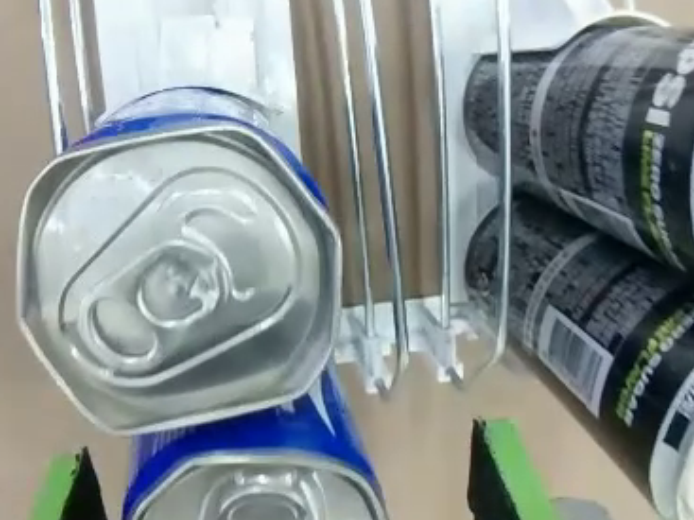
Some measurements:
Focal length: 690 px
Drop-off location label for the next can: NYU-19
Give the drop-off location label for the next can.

The drop-off location label for the next can is NYU-19.

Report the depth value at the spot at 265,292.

10.4 cm

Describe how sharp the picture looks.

The picture is somewhat soft and blurry, with fine details smeared.

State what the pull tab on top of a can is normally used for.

It is used to open the can so the drink can be poured or sipped.

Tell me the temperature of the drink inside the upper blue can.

Can't tell from the photo.

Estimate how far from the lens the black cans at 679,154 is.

12.1 cm

